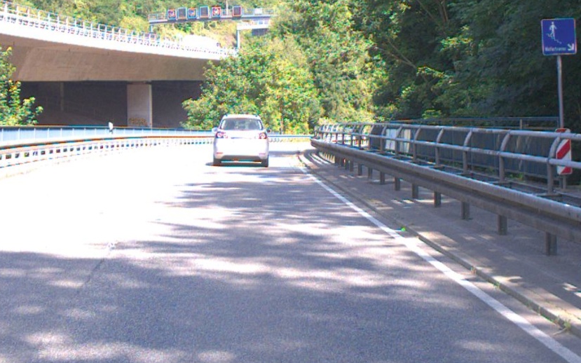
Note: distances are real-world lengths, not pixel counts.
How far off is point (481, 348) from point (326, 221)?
853 centimetres

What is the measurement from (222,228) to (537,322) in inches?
282

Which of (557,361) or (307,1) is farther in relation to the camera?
(307,1)

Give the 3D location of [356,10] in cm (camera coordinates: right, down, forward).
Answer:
(272, -672, 4633)

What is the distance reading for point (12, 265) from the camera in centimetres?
1129

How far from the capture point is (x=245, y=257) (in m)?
12.0

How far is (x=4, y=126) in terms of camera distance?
34.5 m

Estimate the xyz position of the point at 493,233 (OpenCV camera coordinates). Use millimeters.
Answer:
(2403, 579, 13632)

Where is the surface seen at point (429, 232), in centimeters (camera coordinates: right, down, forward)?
(172, 59, 1412)

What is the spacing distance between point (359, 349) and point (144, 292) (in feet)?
9.22

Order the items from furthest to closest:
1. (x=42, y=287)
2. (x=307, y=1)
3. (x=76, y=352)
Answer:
(x=307, y=1)
(x=42, y=287)
(x=76, y=352)

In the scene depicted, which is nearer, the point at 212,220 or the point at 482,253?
the point at 482,253

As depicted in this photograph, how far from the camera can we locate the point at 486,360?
285 inches

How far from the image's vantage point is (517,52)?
2572 cm

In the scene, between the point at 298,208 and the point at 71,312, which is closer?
the point at 71,312

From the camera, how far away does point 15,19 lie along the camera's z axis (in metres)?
63.8

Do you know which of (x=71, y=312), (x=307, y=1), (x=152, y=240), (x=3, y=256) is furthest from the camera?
(x=307, y=1)

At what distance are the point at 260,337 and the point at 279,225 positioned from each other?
7630 millimetres

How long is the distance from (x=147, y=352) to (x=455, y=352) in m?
1.97

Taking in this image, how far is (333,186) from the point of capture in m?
24.3

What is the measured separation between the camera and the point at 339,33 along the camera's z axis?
45862 mm

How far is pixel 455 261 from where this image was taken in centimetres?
1183

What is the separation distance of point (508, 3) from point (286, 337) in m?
21.1
